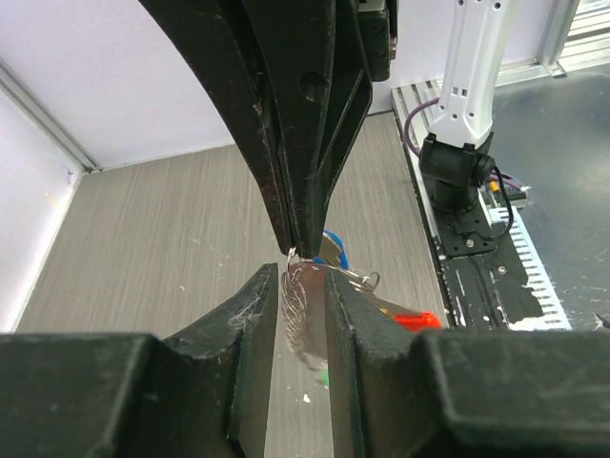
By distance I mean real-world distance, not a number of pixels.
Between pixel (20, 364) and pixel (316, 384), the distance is 0.48 meters.
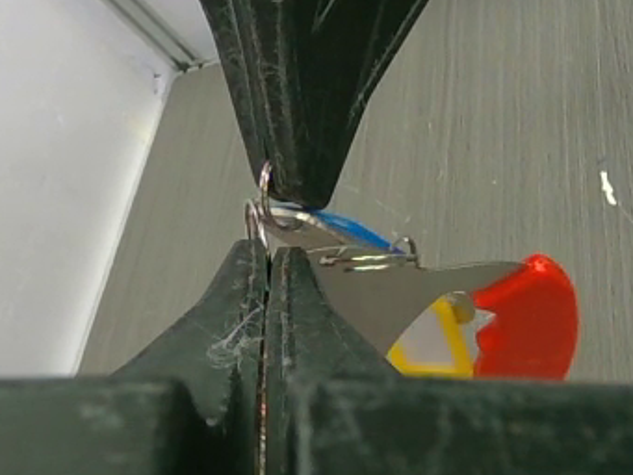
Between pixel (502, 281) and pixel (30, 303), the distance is 0.70 meters.
